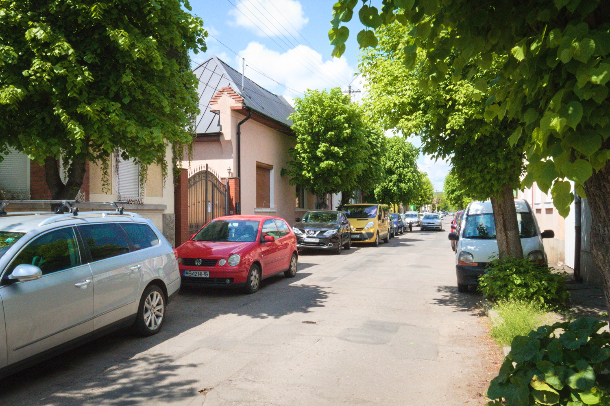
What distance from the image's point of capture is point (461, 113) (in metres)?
7.35

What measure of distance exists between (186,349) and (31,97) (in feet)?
14.4

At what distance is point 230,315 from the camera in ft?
25.2

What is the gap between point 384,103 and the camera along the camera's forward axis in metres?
8.39

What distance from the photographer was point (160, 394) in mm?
4387

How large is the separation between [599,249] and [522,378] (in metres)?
0.96

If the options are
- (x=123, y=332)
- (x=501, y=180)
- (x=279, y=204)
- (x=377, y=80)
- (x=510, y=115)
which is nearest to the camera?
(x=510, y=115)

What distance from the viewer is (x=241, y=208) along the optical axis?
745 inches

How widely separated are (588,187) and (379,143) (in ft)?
82.8

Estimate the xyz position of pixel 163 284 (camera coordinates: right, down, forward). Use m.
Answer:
(-2.08, 1.19, 6.78)

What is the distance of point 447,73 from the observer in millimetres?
7789

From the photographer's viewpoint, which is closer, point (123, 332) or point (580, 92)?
point (580, 92)

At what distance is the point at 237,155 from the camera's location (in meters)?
18.9

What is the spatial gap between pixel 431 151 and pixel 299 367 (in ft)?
15.7

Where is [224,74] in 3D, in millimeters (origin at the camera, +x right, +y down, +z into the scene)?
(-3787, -6038, 21703)

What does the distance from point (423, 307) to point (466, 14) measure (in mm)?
6435

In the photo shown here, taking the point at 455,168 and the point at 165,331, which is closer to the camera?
the point at 165,331

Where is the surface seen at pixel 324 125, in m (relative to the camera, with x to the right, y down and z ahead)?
(0.94, -3.67, 21.94)

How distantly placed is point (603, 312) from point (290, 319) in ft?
16.4

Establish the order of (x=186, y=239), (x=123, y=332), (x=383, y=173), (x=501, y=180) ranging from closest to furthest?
(x=123, y=332) < (x=501, y=180) < (x=186, y=239) < (x=383, y=173)

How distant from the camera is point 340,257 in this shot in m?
17.2

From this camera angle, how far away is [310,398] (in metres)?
4.28

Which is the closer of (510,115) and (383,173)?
(510,115)
